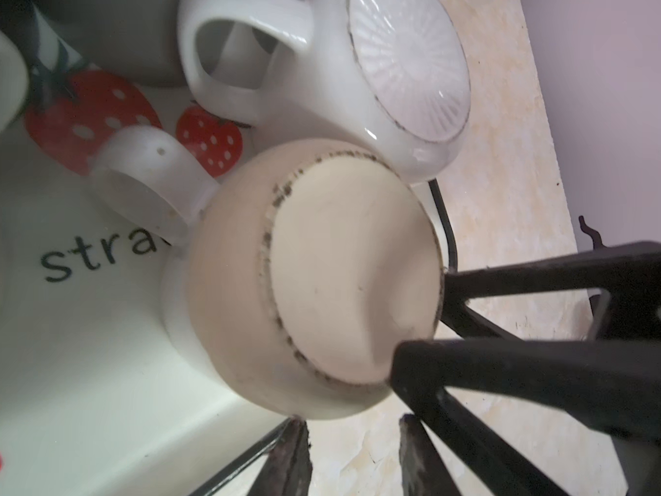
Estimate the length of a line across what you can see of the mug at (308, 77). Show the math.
True size ≈ 12.2 cm
Opposite edges: (186, 77), (468, 77)
Size in pixels = 468 − 186 = 282 px
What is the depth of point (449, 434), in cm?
8.7
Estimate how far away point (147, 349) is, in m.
0.140
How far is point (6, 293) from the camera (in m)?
0.117
